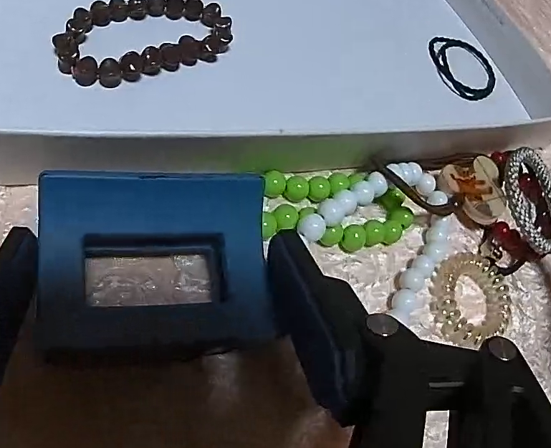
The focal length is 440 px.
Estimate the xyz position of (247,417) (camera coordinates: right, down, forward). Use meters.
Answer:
(-0.005, 0.058, 0.123)

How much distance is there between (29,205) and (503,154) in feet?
0.72

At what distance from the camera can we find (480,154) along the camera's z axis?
8.01 inches

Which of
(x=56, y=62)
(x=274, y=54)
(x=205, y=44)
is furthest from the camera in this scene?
(x=274, y=54)

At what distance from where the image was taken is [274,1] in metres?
0.22

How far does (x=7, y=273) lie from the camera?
0.285 ft

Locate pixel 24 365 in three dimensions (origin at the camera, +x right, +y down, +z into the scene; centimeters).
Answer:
(-6.6, 4.3, 10.6)

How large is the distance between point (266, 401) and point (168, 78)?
0.13 metres

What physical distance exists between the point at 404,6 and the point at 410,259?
0.19 meters

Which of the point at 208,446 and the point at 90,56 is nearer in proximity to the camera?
the point at 208,446

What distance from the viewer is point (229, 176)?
0.375ft

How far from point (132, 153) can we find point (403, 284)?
109 millimetres

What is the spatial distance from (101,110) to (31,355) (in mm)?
93

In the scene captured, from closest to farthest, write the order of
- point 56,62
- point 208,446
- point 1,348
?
point 1,348 < point 208,446 < point 56,62

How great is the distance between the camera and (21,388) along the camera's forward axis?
0.10 metres

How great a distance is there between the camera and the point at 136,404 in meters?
0.11

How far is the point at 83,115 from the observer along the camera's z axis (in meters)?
0.15

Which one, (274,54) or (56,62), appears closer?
(56,62)

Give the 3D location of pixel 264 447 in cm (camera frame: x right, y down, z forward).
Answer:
(0.1, 6.7, 12.1)

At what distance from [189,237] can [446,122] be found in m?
0.17

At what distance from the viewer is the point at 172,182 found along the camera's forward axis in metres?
0.11

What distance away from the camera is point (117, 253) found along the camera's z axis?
125 mm

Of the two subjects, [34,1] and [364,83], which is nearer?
[34,1]
